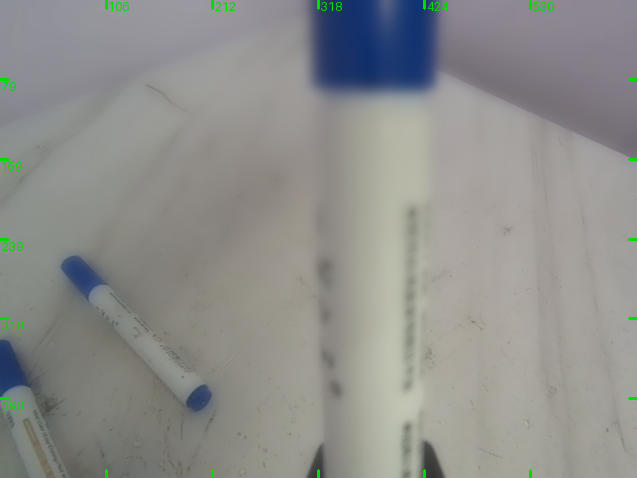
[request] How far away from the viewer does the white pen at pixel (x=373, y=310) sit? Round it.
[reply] The white pen at pixel (x=373, y=310) sits about 5 cm away.
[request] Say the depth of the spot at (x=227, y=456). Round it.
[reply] Roughly 24 cm.
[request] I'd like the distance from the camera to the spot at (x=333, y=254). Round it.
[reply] Roughly 5 cm.
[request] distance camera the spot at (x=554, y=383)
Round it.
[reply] It's about 26 cm away.
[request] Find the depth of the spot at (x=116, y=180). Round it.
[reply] Depth: 38 cm.
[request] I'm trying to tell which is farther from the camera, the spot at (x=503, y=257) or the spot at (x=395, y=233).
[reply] The spot at (x=503, y=257) is further.
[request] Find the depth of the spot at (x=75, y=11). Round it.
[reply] I'd estimate 42 cm.
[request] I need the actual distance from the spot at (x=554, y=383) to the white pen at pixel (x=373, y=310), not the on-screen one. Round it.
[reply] Roughly 27 cm in a straight line.
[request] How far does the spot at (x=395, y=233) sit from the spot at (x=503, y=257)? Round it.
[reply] Approximately 32 cm.
